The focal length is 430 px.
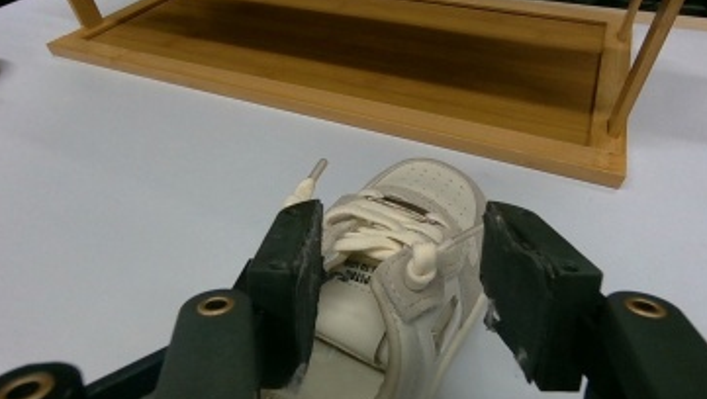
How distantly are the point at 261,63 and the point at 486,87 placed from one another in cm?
17.6

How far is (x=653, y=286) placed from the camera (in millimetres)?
187

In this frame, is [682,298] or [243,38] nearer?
[682,298]

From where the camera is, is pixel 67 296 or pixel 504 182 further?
pixel 504 182

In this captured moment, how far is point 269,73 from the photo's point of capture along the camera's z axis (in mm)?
331

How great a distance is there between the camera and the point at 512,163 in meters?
0.25

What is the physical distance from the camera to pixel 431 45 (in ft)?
1.15

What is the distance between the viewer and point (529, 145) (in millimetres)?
247

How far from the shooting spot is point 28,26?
1.425 feet

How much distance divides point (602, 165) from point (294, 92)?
0.657 feet

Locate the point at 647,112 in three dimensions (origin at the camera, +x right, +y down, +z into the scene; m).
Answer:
(0.197, -0.058, 0.279)

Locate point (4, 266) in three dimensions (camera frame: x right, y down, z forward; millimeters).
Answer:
(-175, 34, 216)

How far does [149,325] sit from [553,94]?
11.03 inches

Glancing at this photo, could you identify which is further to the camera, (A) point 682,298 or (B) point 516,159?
(B) point 516,159

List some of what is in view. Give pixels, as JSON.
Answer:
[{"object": "shoe", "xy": [422, 182]}]

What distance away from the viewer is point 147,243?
0.729 ft

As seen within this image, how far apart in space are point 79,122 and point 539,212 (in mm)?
312

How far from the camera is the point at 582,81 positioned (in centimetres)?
29.9
